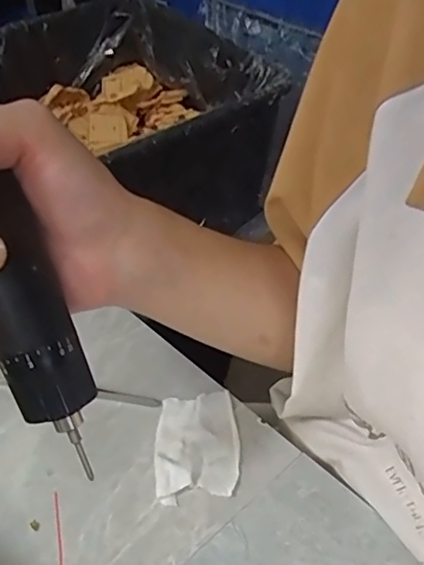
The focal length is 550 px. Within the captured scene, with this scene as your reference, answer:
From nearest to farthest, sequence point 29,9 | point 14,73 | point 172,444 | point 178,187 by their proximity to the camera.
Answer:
point 172,444 < point 178,187 < point 14,73 < point 29,9

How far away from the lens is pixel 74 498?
11.62 inches

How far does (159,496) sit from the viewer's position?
29.6 centimetres

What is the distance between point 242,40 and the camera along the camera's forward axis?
1.591 m

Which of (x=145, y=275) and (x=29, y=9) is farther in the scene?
(x=29, y=9)

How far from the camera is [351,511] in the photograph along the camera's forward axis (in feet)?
1.002

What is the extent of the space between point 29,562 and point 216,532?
104mm

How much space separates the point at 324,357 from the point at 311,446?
0.080 meters

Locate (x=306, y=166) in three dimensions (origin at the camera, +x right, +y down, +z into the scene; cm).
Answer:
(4.5, -5.5, 29.7)

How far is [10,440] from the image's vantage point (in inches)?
12.52

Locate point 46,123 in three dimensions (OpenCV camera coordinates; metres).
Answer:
(-0.059, -0.055, 0.202)

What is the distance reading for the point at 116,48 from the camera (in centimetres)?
102.7

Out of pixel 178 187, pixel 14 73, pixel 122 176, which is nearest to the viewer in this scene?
pixel 122 176

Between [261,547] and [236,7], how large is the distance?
1.569m

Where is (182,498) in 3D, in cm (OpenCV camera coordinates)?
(-1.6, 12.4, 29.9)

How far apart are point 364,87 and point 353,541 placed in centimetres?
22.2

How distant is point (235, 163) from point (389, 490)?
0.618 metres

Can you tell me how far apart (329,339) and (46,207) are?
0.161m

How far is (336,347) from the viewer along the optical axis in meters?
0.297

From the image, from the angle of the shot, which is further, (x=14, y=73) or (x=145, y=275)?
(x=14, y=73)

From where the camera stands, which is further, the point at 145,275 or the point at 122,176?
the point at 122,176

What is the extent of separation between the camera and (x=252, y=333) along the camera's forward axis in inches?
11.79

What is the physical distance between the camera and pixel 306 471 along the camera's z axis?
0.320 meters
